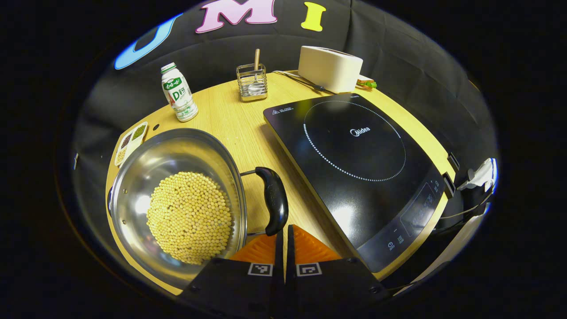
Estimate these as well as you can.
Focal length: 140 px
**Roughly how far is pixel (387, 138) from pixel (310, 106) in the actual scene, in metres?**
About 0.159 metres, straight-line.

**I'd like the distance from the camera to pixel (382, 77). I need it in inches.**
Approximately 22.9 inches.

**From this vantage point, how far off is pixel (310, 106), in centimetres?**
I'd say 24.2 centimetres.

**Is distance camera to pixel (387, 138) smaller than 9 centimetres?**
Nope.

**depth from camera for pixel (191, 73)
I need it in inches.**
Looks like 14.7 inches.

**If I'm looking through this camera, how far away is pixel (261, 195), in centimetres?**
20.1 centimetres or so.

